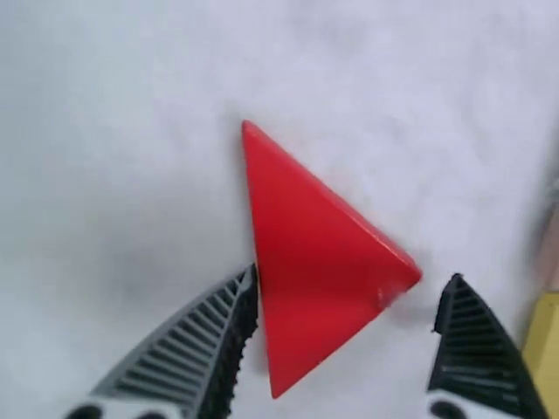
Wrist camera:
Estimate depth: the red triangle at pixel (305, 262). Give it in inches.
Roughly 4.6 inches from the viewpoint.

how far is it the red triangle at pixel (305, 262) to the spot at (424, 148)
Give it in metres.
It's about 0.047 metres.

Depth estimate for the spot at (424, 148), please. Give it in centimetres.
It's roughly 11.2 centimetres from the lens.

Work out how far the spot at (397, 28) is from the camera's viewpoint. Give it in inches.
Depth: 3.9 inches.

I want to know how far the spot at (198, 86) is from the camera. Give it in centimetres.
Roughly 10.7 centimetres.

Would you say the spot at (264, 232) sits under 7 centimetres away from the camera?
No

